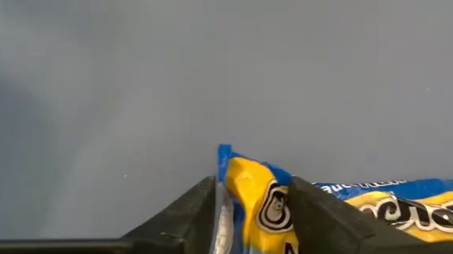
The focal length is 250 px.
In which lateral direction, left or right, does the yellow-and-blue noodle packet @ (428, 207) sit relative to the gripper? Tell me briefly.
The lateral correction needed for the yellow-and-blue noodle packet @ (428, 207) is to the right.
